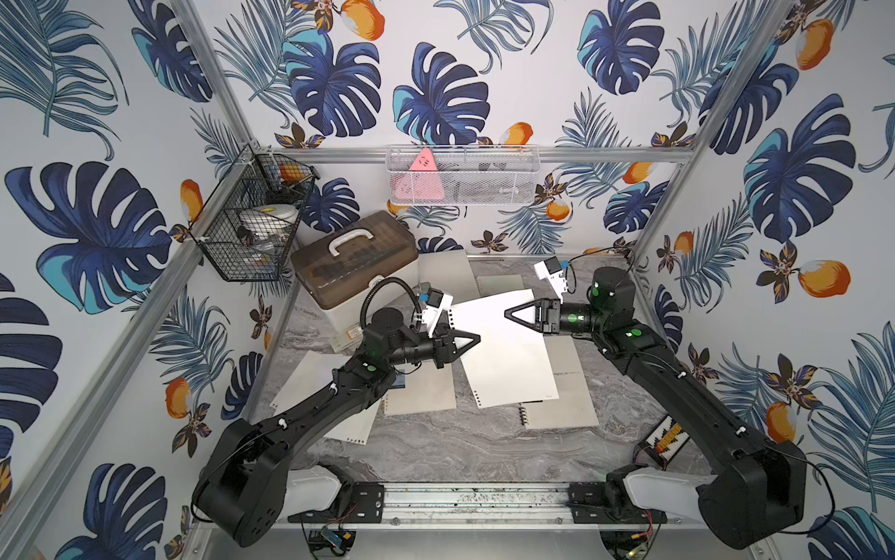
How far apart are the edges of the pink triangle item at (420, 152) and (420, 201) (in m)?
0.123
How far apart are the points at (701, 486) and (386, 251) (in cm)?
82.5
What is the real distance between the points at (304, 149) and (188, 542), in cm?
95.3
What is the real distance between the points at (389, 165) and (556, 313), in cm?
62.2
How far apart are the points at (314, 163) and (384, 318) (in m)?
0.592
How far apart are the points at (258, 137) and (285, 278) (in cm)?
43.7
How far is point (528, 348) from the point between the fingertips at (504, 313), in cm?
8.3
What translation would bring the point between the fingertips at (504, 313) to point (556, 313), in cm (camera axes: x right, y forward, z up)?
8.3, -6.7, 0.2
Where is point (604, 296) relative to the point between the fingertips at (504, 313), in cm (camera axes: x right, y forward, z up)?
15.6, -9.6, 3.4
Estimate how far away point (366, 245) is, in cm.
97.6
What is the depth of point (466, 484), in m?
0.792
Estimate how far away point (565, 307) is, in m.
0.648
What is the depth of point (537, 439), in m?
0.853
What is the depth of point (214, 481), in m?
0.426
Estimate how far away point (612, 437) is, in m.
0.855
